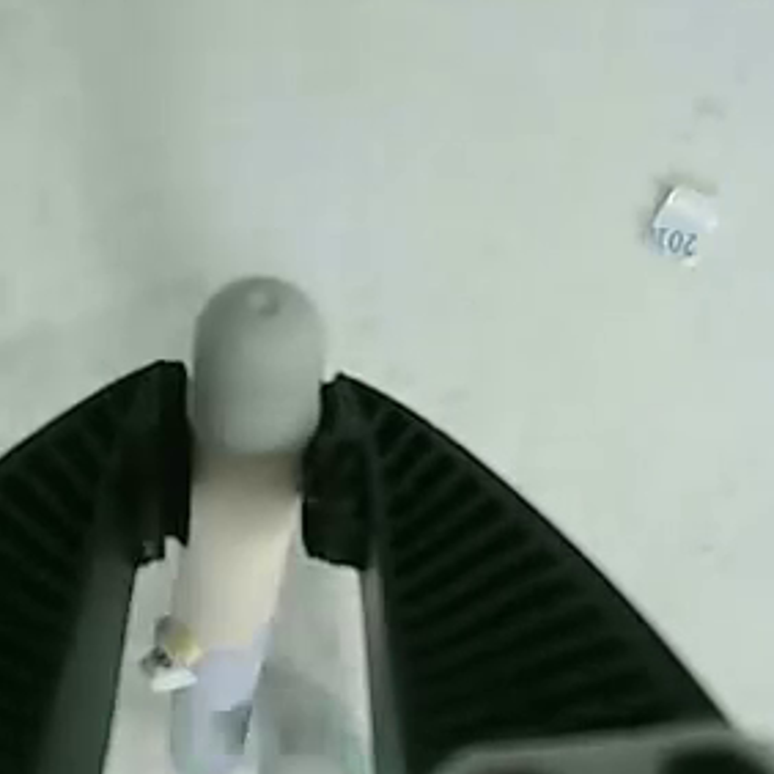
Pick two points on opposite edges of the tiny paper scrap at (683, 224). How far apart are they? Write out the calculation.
Physical size ≈ 1.4 cm
Opposite edges: (667, 257), (699, 193)
Size in the image = √((699 - 667)² + (257 - 193)²) = 72 px
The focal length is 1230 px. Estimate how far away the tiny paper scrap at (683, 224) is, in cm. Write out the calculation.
Depth = focal length · physical size / size in the image = 1230 · 1.4 / 72 = 23.9 cm
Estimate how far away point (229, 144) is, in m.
0.221
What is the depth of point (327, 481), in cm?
12.7
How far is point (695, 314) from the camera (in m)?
0.245
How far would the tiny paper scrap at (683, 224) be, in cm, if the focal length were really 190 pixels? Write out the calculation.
Depth = focal length · physical size / size in the image = 190 · 1.4 / 72 = 3.7 cm
